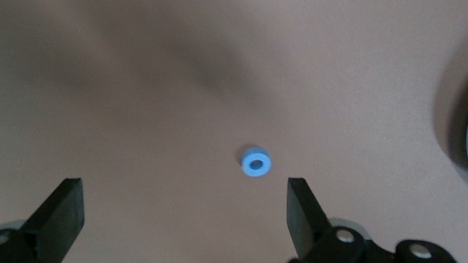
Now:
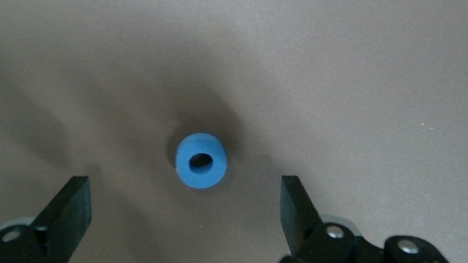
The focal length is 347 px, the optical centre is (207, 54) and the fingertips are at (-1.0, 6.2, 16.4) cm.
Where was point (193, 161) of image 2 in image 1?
[252, 164]
